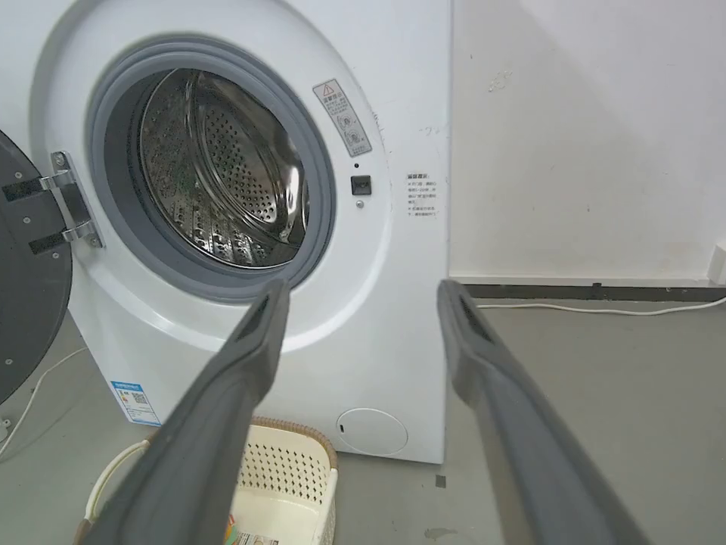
pixel 128,331 distance from lens: 58.0 cm
pixel 153,124 z distance from camera: 52.1 cm
closer to camera (pixel 82,253 vs pixel 372,131): pixel 372,131
range to pixel 358,146: 39.4 cm
pixel 401,128 camera range: 36.0 cm
lens-to-pixel 328,393 distance: 55.9 cm
